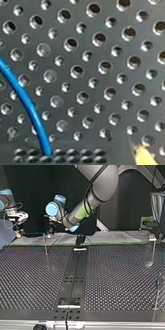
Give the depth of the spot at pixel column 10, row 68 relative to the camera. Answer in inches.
12.5

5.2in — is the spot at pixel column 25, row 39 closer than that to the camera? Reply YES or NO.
NO

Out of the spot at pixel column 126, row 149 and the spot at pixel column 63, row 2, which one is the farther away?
spot at pixel column 63, row 2

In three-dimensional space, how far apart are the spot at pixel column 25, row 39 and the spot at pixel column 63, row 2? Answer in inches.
1.5

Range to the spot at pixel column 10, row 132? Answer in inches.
13.2

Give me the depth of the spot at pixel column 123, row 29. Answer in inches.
11.6

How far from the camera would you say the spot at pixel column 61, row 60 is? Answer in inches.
12.3

